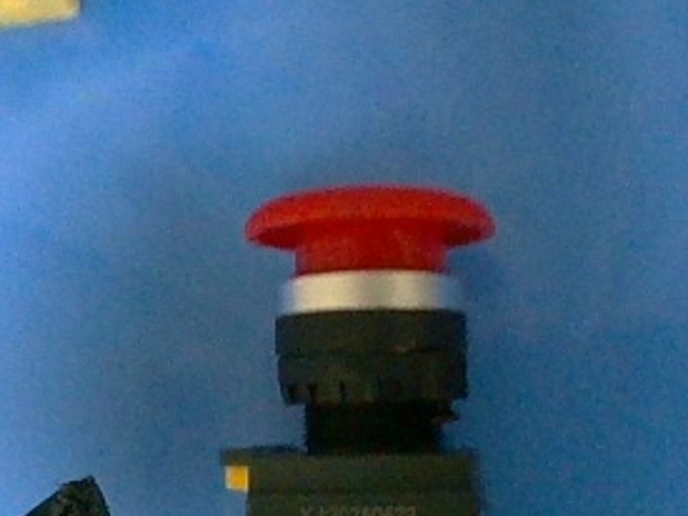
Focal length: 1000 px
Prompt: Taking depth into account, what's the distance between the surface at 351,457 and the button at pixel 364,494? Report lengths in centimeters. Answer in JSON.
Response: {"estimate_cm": 0.5}

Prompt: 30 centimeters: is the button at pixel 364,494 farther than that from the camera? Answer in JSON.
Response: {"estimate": false}

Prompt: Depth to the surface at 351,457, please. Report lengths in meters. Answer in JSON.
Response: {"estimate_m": 0.134}

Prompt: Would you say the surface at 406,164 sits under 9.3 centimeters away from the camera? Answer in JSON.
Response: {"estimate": false}

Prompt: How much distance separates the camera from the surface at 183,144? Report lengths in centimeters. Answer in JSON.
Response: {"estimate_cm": 18.6}

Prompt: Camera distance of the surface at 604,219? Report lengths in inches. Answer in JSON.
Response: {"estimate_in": 6.7}

